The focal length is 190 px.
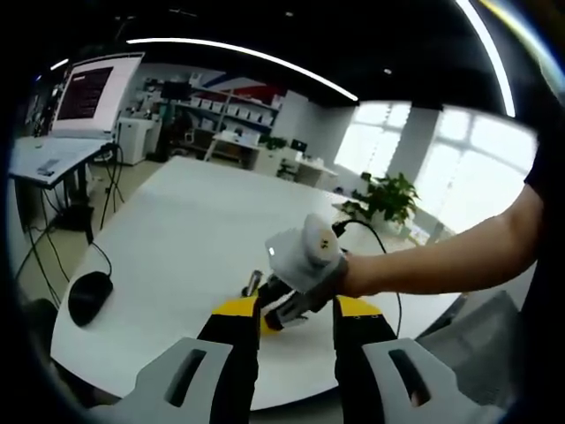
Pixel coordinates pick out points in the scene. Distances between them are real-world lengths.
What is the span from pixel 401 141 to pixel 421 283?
11.014 feet

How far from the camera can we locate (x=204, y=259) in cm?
36.0

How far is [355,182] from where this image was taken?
3.630m

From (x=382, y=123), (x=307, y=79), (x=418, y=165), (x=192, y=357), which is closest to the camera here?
(x=192, y=357)

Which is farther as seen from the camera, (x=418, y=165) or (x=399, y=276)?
(x=418, y=165)

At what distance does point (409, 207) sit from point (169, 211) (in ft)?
4.015

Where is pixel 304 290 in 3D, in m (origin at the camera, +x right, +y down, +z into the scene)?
(0.012, 0.078, 0.190)

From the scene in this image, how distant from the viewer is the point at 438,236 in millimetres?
967

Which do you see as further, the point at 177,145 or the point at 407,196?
the point at 177,145

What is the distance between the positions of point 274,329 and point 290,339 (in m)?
0.055

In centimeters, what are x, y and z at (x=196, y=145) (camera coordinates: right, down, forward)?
(-246.6, -182.6, 409.4)

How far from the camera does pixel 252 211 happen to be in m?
0.663

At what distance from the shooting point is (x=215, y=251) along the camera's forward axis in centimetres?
39.8

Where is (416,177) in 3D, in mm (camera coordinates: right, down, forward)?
(1885, -606, 2376)

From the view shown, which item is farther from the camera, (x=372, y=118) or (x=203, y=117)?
(x=203, y=117)

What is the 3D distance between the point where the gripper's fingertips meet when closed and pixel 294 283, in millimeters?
65

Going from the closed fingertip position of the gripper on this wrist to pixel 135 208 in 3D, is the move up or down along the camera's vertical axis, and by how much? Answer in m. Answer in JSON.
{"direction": "up", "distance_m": 0.075}

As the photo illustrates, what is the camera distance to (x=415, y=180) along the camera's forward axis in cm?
239.2

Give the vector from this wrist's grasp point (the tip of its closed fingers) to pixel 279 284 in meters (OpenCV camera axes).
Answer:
(-0.018, 0.052, 0.146)

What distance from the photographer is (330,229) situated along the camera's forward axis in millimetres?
177

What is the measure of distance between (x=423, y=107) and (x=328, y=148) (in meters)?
2.842

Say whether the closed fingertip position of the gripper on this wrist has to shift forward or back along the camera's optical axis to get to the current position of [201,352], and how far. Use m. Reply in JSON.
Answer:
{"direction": "back", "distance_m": 0.072}

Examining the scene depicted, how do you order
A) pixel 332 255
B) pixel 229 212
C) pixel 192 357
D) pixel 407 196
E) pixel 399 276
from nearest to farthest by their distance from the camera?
1. pixel 192 357
2. pixel 332 255
3. pixel 399 276
4. pixel 229 212
5. pixel 407 196

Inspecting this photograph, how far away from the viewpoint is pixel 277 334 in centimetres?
26.6

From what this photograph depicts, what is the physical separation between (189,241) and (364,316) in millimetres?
413

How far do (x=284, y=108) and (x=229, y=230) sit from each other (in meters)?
5.696

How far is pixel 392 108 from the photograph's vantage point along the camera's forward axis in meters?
2.917
